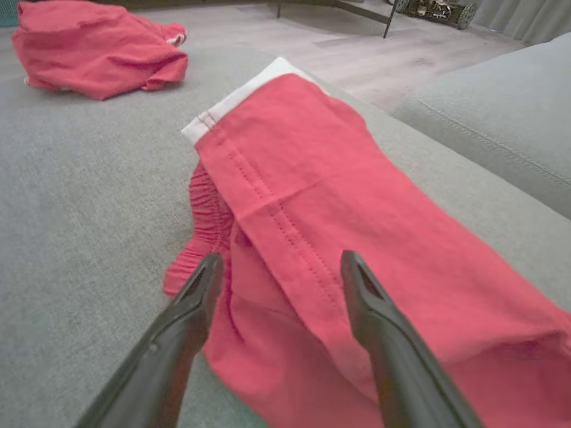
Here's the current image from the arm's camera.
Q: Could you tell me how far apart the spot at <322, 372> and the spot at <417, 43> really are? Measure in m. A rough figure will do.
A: roughly 2.44 metres
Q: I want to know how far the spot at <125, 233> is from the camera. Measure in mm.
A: Maybe 170 millimetres.
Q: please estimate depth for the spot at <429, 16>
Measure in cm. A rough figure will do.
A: That's 266 centimetres.
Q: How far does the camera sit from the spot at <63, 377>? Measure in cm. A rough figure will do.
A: Roughly 12 centimetres.
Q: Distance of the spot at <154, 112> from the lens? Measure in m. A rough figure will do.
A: Looks like 0.27 metres.
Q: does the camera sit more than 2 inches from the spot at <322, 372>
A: Yes.
